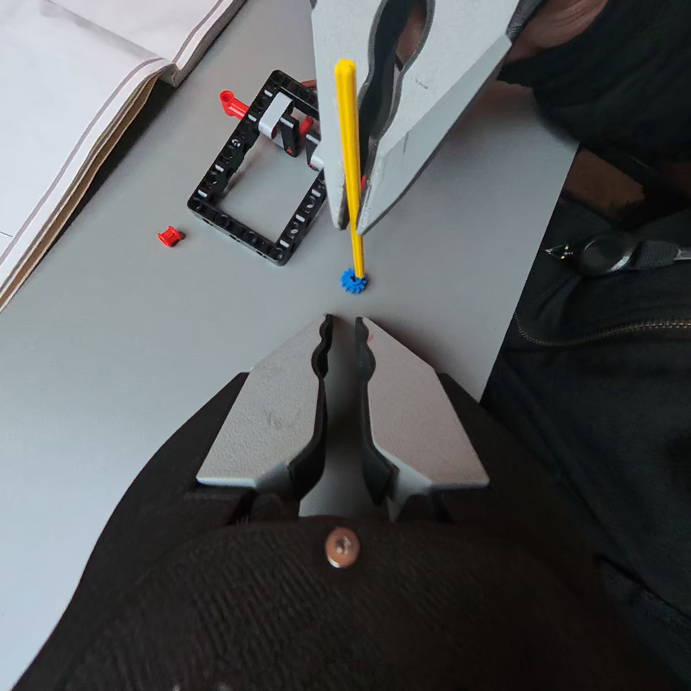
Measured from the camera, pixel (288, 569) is 47 mm away.
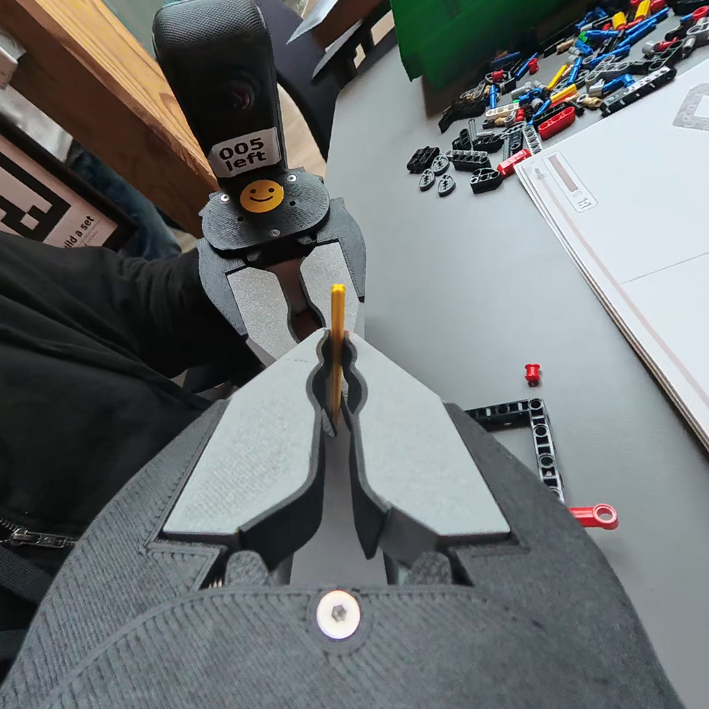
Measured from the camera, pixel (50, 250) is 334 mm away.
